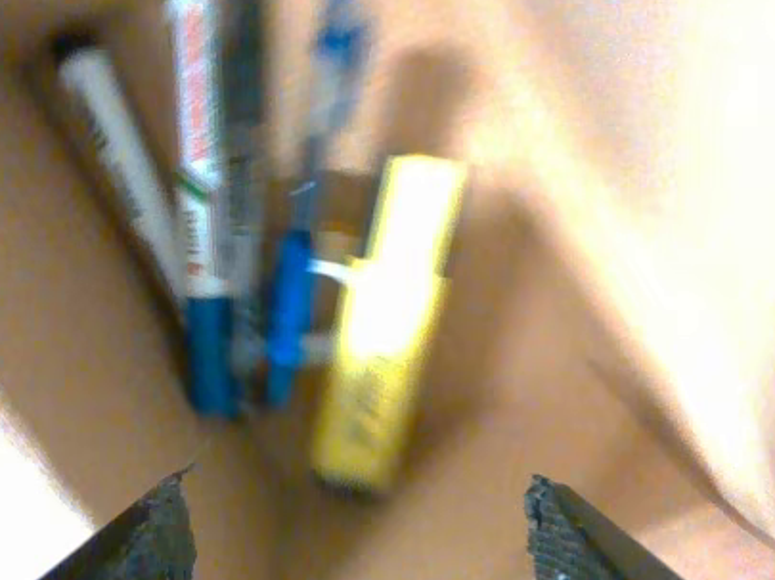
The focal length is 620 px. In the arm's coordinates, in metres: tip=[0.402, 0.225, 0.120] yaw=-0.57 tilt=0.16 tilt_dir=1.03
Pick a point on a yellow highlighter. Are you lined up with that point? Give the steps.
Yellow highlighter: pixel (395, 280)
Where the gripper would land: (368, 300)
Gap right in the picture: about 0.008 m
Gap up in the picture: about 0.008 m
Picture right, in the arm's axes = (cos(yaw), sin(yaw)) = (cos(-0.57), sin(-0.57)) = (0.842, -0.540)
Picture up, in the arm's axes = (-sin(yaw), cos(yaw)) = (0.540, 0.842)
Move = gap right * picture right + gap up * picture up = 0.008 * (0.842, -0.540) + 0.008 * (0.540, 0.842) = (0.011, 0.002) m
Target = tip + move = (0.402, 0.225) + (0.011, 0.002) = (0.413, 0.227) m
Distance to move = sqrt(0.011^2 + 0.002^2) = 0.011 m
Lined up (within 0.02 m)? 0.011 < 0.02, so yes
